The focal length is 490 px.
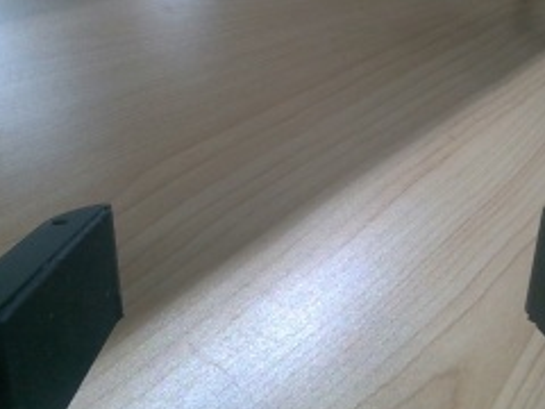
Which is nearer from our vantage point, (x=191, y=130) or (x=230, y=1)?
(x=191, y=130)

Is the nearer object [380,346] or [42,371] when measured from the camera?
[42,371]

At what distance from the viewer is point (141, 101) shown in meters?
0.225

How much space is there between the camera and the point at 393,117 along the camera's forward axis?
0.780 feet

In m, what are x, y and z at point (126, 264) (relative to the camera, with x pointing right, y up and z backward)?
(-0.048, -0.020, -0.164)

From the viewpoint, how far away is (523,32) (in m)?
0.322

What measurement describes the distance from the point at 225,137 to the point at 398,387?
122mm

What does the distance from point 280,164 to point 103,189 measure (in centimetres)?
7.1

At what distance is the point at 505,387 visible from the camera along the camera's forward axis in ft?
0.486

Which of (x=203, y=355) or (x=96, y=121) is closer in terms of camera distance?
(x=203, y=355)

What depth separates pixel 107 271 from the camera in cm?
9.0

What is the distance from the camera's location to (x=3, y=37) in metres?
0.247

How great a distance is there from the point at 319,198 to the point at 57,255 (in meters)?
0.130

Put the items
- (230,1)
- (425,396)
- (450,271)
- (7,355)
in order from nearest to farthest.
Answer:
(7,355) < (425,396) < (450,271) < (230,1)

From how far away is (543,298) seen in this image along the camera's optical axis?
0.090m

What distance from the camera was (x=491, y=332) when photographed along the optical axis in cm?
16.1

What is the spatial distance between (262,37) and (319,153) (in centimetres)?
9.9

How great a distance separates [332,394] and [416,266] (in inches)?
2.31

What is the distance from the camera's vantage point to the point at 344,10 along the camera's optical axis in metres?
0.312

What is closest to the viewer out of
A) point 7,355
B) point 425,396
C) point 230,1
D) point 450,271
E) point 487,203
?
point 7,355

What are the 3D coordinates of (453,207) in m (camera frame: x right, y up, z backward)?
(0.074, -0.001, -0.199)

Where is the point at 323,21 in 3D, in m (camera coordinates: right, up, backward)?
(0.031, 0.112, -0.299)

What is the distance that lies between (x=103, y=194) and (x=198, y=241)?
1.66 inches
